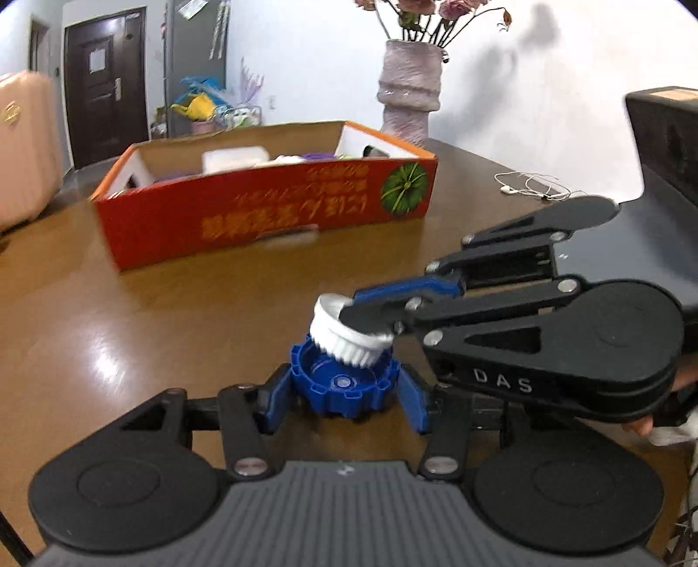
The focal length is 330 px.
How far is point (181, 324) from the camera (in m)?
0.197
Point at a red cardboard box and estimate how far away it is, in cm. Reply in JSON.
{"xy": [153, 219], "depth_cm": 22.2}
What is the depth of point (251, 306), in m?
0.217
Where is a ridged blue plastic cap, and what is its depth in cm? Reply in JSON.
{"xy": [350, 394], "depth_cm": 13.2}
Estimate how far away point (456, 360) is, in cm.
9.9
